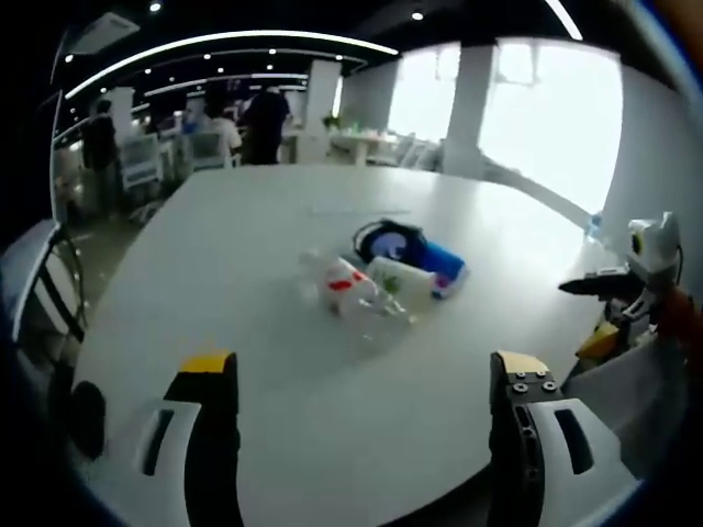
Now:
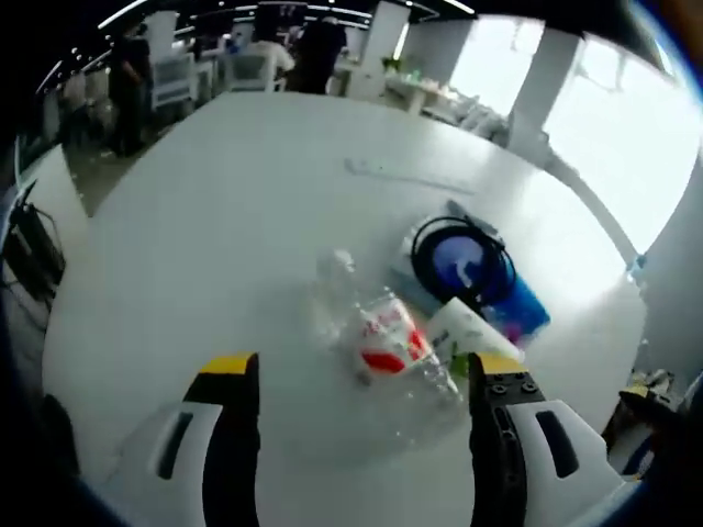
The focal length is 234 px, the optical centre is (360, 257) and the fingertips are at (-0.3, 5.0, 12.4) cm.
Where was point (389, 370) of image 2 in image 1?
[345, 287]
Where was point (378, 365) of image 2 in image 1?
[338, 287]
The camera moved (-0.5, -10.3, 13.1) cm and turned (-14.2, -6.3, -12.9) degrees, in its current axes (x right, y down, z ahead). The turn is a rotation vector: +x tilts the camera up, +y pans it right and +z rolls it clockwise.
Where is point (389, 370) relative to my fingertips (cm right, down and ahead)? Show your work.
In image 1: (345, 287)
Lens distortion: small
With the camera's turn undone = (345, 287) rotated by (14.2, 6.3, 12.9) degrees = (371, 228)
Shift in y = 228 − 370 = -142 px
Pixels from centre = 228 − 257 = -29 px
Depth = (focal length × move down − pixels from centre × move ahead) / shift = (234 × (-10.3) − (-29) × 13.1) / (-142) = (-2410.2 − (-379.9)) / (-142) = -2030.3 / (-142) = 14.3 cm
Right of the camera ≈ 1.9 cm
Down from the camera ≈ 7.6 cm
From the fingertips = (right, down, depth) − fingertips = (1.9, 7.6, 14.3) − (-0.3, 5.0, 12.4) = (2.2, 2.6, 1.9) cm
Between the fingers? no
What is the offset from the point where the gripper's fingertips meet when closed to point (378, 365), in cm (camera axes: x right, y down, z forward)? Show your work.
In image 1: (338, 287)
Lens distortion: small
With the camera's turn undone = (338, 287) rotated by (14.2, 6.3, 12.9) degrees = (364, 226)
Shift in y = 226 − 365 = -139 px
Pixels from centre = 226 − 257 = -31 px
Depth = (focal length × move down − pixels from centre × move ahead) / shift = (234 × (-10.3) − (-31) × 13.1) / (-139) = (-2410.2 − (-406.1)) / (-139) = -2004.1 / (-139) = 14.4 cm
Right of the camera ≈ 1.2 cm
Down from the camera ≈ 7.2 cm
From the fingertips = (right, down, depth) − fingertips = (1.2, 7.2, 14.4) − (-0.3, 5.0, 12.4) = (1.5, 2.2, 2.0) cm
Between the fingers? no
